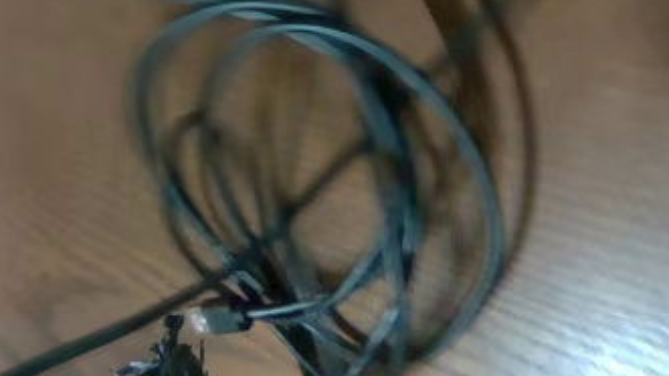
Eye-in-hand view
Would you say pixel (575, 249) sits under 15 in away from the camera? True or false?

true

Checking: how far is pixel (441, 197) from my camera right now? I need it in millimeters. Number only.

222

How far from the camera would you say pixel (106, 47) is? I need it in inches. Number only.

14.0

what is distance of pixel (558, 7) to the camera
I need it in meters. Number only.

0.191

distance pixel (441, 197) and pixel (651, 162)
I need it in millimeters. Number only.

72

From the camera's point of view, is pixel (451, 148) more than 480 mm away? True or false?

false

